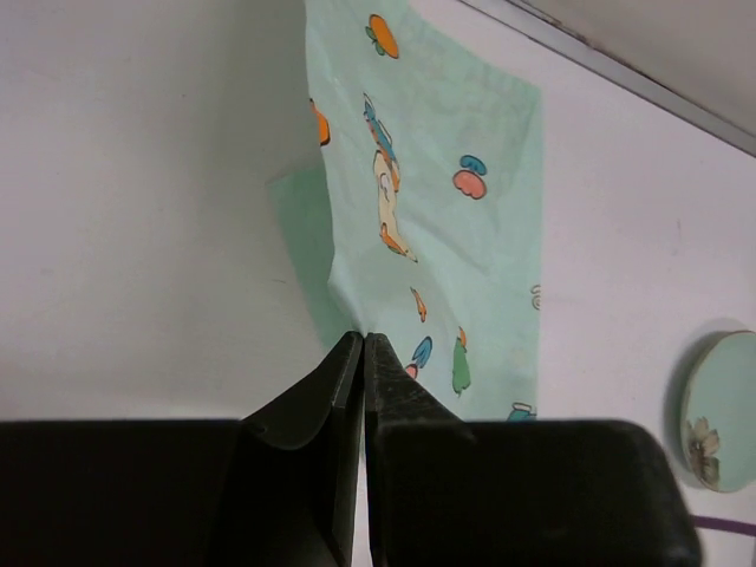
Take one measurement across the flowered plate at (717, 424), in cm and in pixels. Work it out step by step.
True size ~ 18.8 cm
Opposite edges: (718, 340), (718, 490)
Apparent size = 490 - 340 = 150 px
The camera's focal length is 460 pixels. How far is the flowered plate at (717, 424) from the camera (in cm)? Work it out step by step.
Distance = focal length * true size / apparent size = 460 * 18.8 / 150 = 57.7 cm
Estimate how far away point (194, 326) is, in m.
0.33
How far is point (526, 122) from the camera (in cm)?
43.0
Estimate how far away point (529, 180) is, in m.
0.43
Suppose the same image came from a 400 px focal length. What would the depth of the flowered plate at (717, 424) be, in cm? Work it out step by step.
Distance = focal length * true size / apparent size = 400 * 18.8 / 150 = 50.1 cm
